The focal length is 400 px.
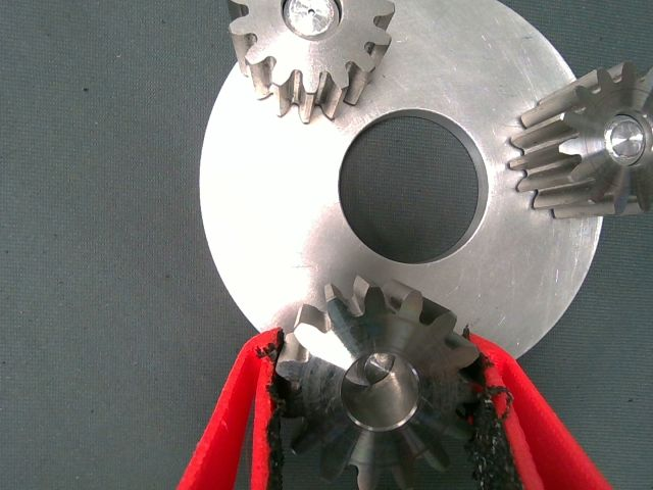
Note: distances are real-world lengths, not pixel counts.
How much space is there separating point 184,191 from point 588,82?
0.126 metres

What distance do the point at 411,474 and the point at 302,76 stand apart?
0.097 metres

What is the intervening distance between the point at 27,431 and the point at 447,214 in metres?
0.158

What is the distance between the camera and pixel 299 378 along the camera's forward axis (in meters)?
0.079

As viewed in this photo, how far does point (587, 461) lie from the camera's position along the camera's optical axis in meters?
0.063

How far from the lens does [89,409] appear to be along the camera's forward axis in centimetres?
13.1

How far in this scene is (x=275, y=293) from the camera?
13.1cm

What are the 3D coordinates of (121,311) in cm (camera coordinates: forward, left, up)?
(13.0, 6.9, -2.0)

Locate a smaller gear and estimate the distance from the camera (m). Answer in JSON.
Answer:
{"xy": [311, 46], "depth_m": 0.104}

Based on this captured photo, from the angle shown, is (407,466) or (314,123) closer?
(407,466)

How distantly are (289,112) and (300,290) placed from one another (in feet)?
0.189

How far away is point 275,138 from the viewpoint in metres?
0.127

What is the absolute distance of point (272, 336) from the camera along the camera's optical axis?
90 mm

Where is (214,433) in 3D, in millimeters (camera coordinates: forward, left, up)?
(67, 20, -31)

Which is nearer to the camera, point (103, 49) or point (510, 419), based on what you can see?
point (510, 419)

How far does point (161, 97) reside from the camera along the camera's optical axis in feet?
0.417

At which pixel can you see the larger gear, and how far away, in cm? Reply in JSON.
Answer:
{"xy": [380, 394], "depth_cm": 7.7}

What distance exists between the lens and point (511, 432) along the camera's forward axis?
6.7 centimetres

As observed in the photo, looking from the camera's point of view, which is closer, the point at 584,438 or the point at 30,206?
the point at 30,206

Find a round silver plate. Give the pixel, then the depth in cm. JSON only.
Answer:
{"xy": [256, 204], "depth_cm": 12.8}
